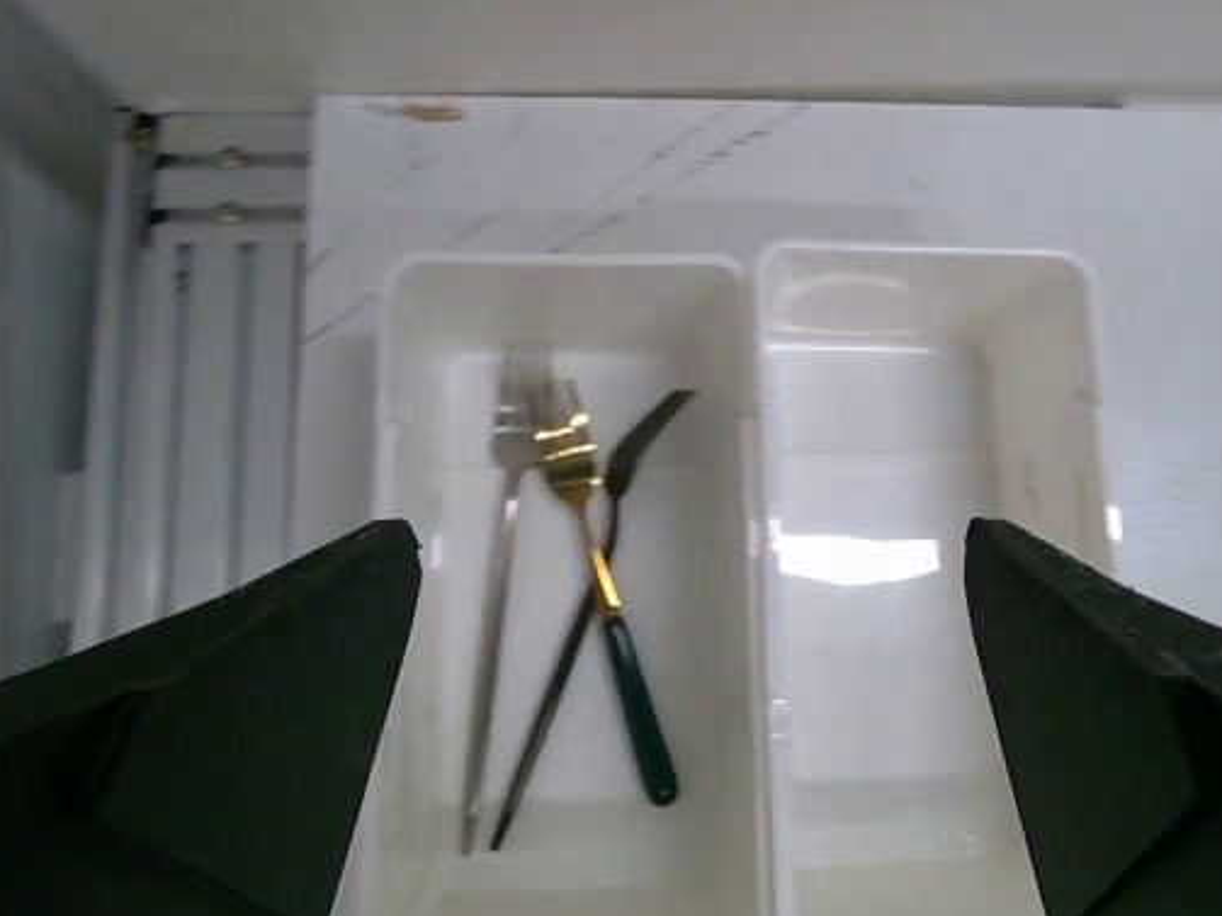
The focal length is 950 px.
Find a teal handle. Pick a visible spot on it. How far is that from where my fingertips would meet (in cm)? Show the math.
Where the fingertips would meet: pixel (683, 540), depth ≈ 14.9 cm
Teal handle: pixel (652, 756), depth ≈ 40.5 cm
Ahead = object depth - fingertip depth = 40.5 - 14.9 = 25.6 cm
Right of the fingertips ≈ -2.4 cm
Down from the fingertips ≈ 12.1 cm
Total distance = √(ahead² + right² + down²) = √(25.6² + (-2.4)² + 12.1²) = 28.4 cm
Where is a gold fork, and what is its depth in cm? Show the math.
Location: (564, 448)
Opposite edges: (547, 377), (651, 800)
Apparent span = √((651 - 547)² + (800 - 377)²) = 436 px
Real span ≈ 19.3 cm
Distance = focal length × real span / apparent span = 950 × 19.3 / 436 = 42.1 cm
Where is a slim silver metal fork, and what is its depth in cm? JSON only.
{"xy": [523, 368], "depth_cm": 44.2}
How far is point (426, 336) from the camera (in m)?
0.40
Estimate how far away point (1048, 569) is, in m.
0.12
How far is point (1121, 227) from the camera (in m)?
0.49
